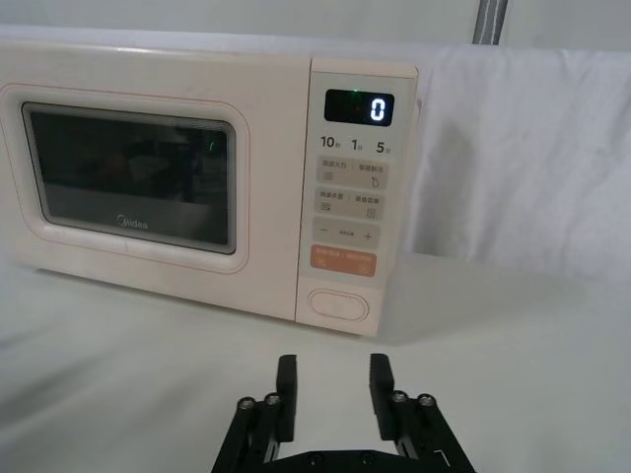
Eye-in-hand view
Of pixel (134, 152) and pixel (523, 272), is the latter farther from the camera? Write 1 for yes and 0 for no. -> 1
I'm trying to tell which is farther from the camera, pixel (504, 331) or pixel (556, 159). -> pixel (556, 159)
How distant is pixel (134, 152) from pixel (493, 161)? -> about 0.520 meters
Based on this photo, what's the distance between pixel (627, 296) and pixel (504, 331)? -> about 0.237 meters
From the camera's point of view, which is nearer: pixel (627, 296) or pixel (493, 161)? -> pixel (627, 296)
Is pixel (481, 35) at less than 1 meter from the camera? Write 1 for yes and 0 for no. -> 1
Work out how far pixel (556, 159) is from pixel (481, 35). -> about 0.326 meters
